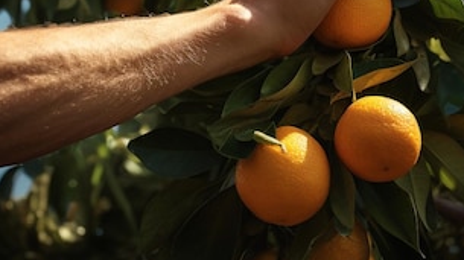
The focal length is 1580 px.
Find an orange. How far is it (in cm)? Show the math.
Location: (285, 178)
Opposite edges: (254, 215), (317, 140)
Span in pixels = √((317 − 254)² + (215 − 140)²) = 98 px
Real span ≈ 7.7 cm
Depth = focal length × real span ÷ span in pixels = 1580 × 7.7 ÷ 98 = 124.1 cm
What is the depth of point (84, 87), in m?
1.13
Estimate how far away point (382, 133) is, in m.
1.25
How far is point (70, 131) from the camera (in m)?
1.13
